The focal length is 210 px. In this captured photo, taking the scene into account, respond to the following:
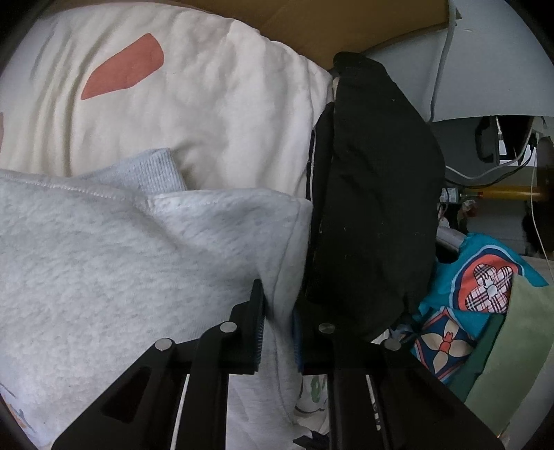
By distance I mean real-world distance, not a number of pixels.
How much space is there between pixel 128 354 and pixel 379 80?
361 millimetres

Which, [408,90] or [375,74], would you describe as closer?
[375,74]

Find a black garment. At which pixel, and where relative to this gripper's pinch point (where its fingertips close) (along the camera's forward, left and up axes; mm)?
(374, 207), offset (70, -97, 59)

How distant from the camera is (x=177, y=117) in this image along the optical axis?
144 millimetres

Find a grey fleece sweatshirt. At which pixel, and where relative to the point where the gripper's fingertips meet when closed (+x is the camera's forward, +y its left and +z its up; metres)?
(121, 259), offset (-0.022, 0.101, 0.017)

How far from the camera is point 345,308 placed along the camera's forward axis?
0.638ft

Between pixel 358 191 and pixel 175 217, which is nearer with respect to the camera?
pixel 175 217

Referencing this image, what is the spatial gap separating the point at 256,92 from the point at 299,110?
0.05 meters

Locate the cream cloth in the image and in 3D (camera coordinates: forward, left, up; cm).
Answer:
[190,104], at (14.9, 7.7, 11.0)

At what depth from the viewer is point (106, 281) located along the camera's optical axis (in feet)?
0.34

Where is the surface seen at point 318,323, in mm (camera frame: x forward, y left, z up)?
(85, -17, -40)

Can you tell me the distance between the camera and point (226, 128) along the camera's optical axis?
170mm

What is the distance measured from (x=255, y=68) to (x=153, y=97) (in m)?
0.11

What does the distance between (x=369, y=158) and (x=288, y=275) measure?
0.15 m

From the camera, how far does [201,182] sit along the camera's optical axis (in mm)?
161

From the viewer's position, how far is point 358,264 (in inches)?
7.76

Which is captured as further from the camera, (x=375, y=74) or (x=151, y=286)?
(x=375, y=74)

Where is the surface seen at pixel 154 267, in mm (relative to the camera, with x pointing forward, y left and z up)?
(119, 80, -23)

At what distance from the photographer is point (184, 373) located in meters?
0.06

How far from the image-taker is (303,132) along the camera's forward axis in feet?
0.67

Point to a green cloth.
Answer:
(512,345)
